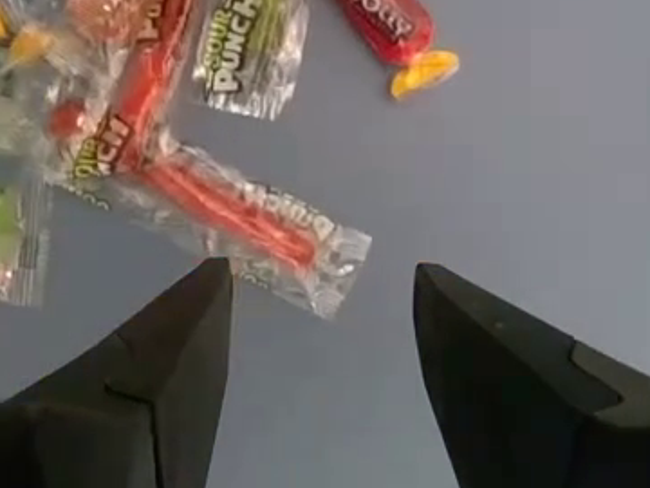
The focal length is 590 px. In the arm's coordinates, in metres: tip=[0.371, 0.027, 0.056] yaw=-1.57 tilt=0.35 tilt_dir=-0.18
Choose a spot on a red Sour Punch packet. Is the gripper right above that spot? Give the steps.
Red Sour Punch packet: pixel (233, 217)
Where the gripper would land: (297, 246)
Gap right in the picture ≈ -0.018 m
Gap up in the picture ≈ 0.009 m
Picture right, in the arm's axes = (cos(yaw), sin(yaw)) = (cos(-1.57), sin(-1.57)) = (0.001, -1.000)
Picture up, in the arm's axes = (-sin(yaw), cos(yaw)) = (1.000, 0.001)
Move = gap right × picture right + gap up × picture up = -0.018 × (0.001, -1.000) + 0.009 × (1.000, 0.001) = (0.009, 0.018) m
Goal = tip + move = (0.371, 0.027) + (0.009, 0.018) = (0.380, 0.045) m
Length of the move = √(0.009² + 0.018²) = 0.02012 m
Lined up (within 0.02 m)? 0.02012 ≥ 0.02, so no
